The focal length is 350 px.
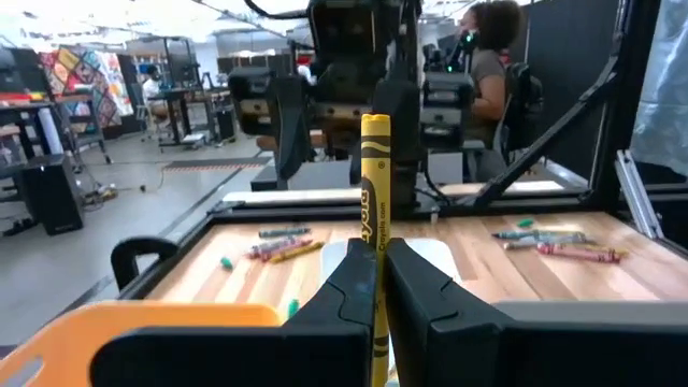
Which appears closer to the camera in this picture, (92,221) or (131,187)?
(92,221)

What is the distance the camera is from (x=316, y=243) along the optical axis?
0.57 meters

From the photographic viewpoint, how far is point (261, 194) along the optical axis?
2.636ft

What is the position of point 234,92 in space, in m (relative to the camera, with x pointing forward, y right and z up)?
(0.275, -0.088, 0.082)

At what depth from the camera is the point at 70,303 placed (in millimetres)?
1903

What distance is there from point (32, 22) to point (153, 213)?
3457 mm

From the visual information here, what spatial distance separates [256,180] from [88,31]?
4328 millimetres

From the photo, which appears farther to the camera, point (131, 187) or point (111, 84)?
point (111, 84)

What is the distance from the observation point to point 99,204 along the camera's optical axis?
11.270ft

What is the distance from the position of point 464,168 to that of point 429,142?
1.57 meters

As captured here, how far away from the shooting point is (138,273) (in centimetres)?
53.3

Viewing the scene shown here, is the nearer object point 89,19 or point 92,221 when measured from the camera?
point 92,221

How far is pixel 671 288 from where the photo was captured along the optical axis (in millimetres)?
415

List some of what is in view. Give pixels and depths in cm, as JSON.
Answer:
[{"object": "yellow crayon", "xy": [374, 176], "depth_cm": 10.2}]

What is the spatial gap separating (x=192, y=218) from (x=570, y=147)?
3.28 m

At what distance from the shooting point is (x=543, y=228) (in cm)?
58.4

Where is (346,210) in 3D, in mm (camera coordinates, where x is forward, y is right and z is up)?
(670, 1, -26)

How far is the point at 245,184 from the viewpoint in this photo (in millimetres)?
3762
